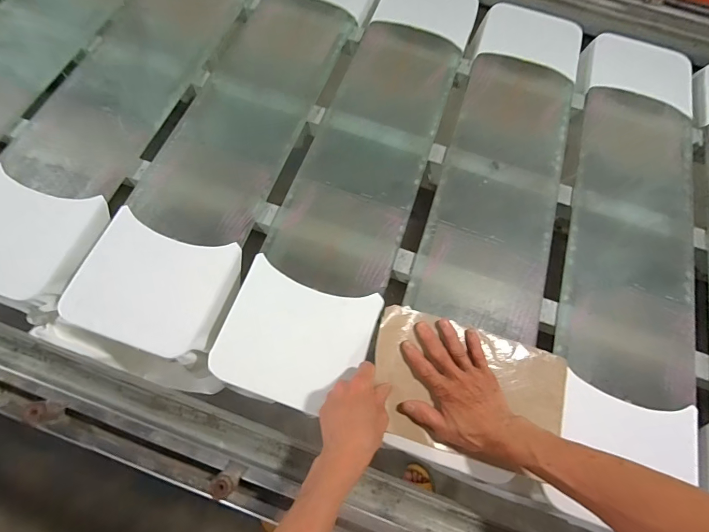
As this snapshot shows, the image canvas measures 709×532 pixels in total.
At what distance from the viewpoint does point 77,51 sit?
2.184 ft

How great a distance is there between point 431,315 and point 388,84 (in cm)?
45.7

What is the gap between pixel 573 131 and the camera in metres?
0.658

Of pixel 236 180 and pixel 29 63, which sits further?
pixel 29 63

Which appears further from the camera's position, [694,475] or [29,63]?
[29,63]

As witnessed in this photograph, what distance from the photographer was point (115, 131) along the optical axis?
1.982 feet

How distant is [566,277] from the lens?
22.08 inches

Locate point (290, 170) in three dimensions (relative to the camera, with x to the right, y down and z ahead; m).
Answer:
(-0.107, -0.162, 0.593)

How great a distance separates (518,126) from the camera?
0.661 metres

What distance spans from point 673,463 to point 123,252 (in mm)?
815

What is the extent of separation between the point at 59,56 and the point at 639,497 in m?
1.051

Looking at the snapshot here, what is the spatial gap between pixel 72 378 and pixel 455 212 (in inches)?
23.61

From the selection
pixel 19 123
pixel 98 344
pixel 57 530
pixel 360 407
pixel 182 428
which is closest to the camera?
pixel 360 407

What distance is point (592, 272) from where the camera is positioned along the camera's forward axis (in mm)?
559

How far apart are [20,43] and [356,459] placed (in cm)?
92.8

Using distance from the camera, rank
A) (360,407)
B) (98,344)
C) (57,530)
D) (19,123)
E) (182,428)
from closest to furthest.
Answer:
(360,407) < (182,428) < (98,344) < (19,123) < (57,530)

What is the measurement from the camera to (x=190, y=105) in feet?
2.076

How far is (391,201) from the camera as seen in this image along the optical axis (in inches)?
22.91

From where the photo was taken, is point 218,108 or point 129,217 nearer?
point 129,217

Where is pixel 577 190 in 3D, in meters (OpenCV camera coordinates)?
(0.387, -0.131, 0.614)

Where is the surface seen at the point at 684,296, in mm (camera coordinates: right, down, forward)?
(514, 48, 553)

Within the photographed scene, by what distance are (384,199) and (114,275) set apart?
0.421 metres

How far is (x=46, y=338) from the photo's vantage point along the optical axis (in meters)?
0.503
